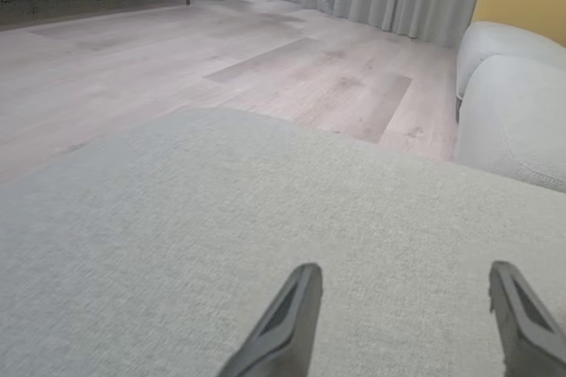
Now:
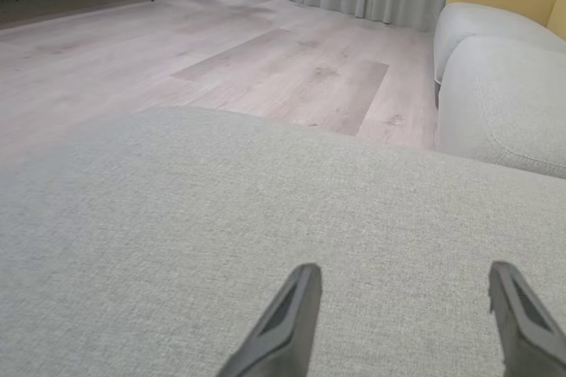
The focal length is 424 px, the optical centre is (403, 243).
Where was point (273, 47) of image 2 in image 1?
[301, 55]
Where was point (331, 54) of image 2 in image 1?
[357, 65]
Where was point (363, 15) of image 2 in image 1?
[390, 29]
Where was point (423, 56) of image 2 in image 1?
[446, 72]
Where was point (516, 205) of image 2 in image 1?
[531, 217]
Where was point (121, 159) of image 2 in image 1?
[171, 153]
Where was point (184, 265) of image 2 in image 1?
[230, 249]
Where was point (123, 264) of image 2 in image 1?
[176, 245]
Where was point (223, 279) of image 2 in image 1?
[265, 264]
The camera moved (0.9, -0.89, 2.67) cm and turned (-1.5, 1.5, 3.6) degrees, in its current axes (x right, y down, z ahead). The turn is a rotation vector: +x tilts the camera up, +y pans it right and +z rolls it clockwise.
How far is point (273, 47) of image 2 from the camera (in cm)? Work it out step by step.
Same point in image 1: (301, 55)
Lens distortion: small
With the camera's turn undone = (301, 55) rotated by (1.5, -1.5, -3.6) degrees = (276, 47)
Shift in x = 276 − 273 = 3 px, too small to triangulate
Estimated depth ≈ 214.9 cm
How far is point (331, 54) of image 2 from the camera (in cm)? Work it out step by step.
Same point in image 1: (357, 65)
Lens distortion: small
With the camera's turn undone = (357, 65) rotated by (1.5, -1.5, -3.6) degrees = (334, 55)
Shift in x = 334 − 331 = 3 px, too small to triangulate
Estimated depth ≈ 224.4 cm
